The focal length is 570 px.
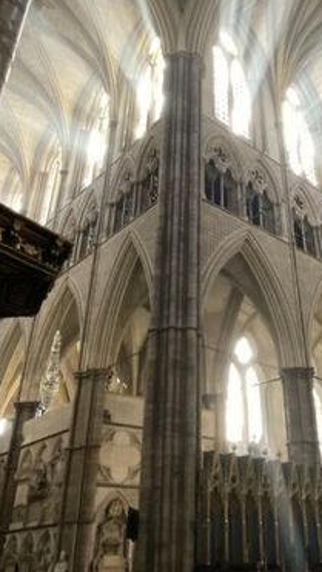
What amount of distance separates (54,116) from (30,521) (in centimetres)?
1495

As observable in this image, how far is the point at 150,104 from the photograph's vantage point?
60.8 feet

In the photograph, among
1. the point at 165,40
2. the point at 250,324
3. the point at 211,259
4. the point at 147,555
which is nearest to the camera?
the point at 147,555

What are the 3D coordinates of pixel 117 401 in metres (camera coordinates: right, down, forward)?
(-1.12, 3.16, 16.48)

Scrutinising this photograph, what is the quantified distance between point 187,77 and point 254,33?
5708mm

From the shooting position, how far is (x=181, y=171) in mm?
14495

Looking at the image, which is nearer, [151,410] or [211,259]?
[151,410]

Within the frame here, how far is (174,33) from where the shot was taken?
17274mm

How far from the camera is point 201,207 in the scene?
14.7 m

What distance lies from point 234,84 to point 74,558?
14.9 metres

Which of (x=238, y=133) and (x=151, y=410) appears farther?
(x=238, y=133)

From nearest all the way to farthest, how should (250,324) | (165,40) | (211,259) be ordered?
1. (211,259)
2. (165,40)
3. (250,324)

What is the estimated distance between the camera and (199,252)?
1400cm

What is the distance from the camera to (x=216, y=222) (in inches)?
595

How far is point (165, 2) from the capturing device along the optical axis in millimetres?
17480

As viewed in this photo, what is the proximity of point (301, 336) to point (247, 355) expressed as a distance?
5484 millimetres

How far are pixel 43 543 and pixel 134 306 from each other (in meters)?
6.72

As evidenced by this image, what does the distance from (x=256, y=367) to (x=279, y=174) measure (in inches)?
293

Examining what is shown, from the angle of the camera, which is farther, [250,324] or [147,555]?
[250,324]

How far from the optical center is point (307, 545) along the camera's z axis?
1166 cm

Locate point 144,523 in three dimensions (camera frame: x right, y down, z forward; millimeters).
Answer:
(-252, 4489, 11417)

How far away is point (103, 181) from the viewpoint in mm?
18902

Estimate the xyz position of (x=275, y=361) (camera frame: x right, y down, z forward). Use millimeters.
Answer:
(4346, 2759, 21177)
